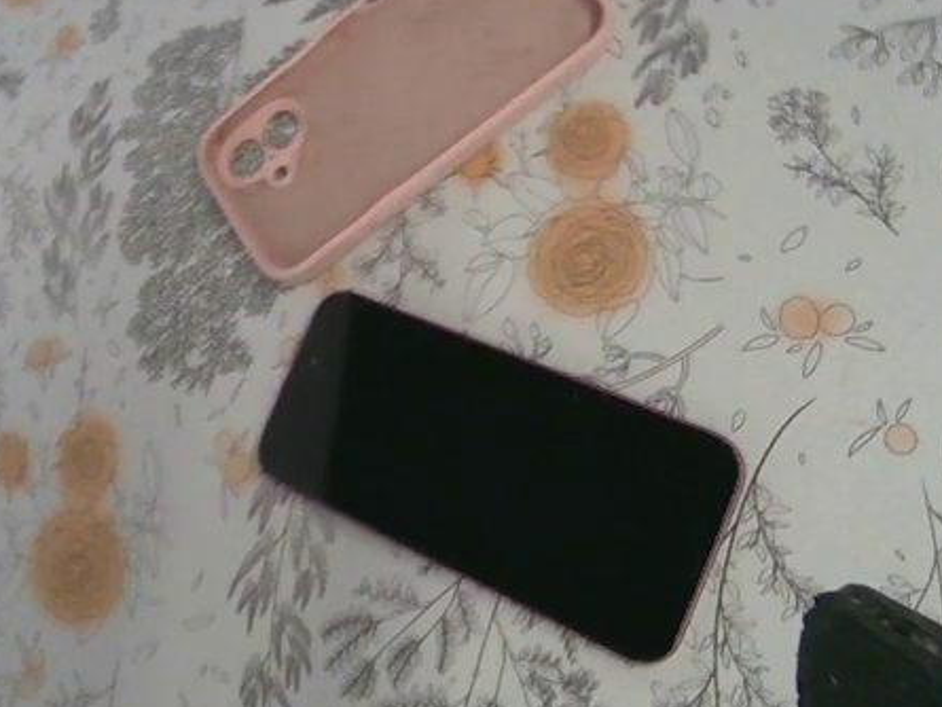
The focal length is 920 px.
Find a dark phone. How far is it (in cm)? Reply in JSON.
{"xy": [500, 473], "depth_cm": 28.6}
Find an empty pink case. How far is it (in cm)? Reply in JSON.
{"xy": [409, 81], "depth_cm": 33.6}
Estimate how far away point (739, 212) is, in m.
0.283
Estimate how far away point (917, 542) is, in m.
0.245
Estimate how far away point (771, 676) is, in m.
0.252
